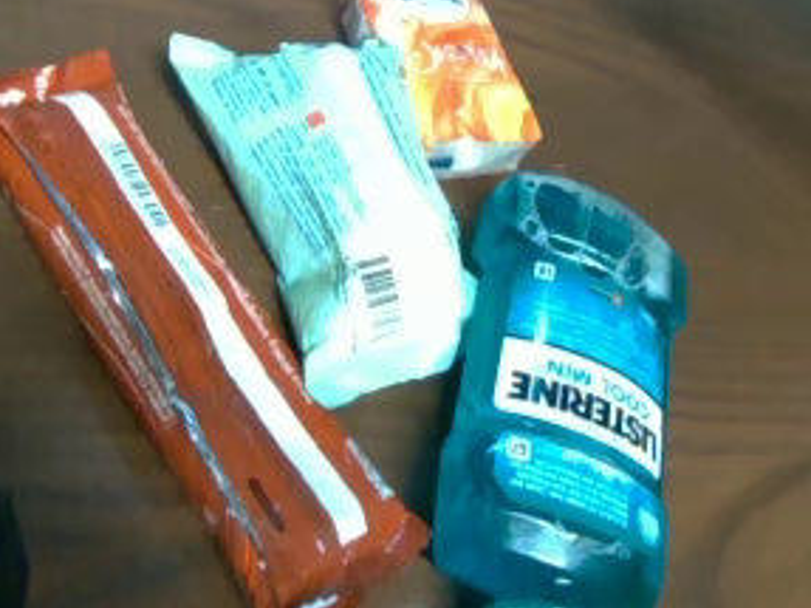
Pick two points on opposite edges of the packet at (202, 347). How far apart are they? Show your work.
Actual span ≈ 17.4 cm
Edges: (35, 69), (355, 602)
Apparent span = √((355 − 35)² + (602 − 69)²) = 622 px
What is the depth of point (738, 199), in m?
0.411
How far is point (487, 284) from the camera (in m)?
0.281
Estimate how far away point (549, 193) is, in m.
0.300
